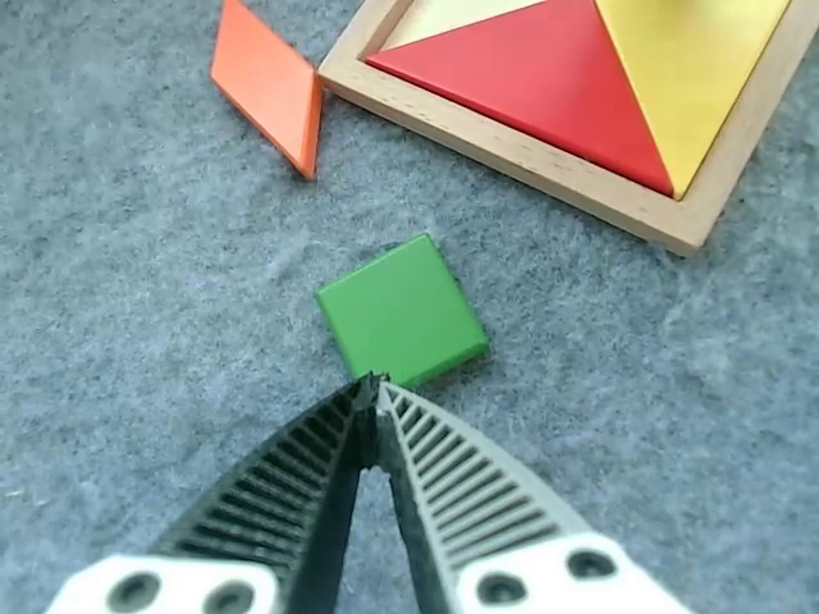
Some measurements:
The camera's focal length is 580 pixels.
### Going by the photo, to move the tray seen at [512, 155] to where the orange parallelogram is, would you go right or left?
left

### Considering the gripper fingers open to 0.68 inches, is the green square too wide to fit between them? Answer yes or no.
yes

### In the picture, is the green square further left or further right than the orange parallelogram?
right

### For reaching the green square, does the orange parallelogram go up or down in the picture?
down

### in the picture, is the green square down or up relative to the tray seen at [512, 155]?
down

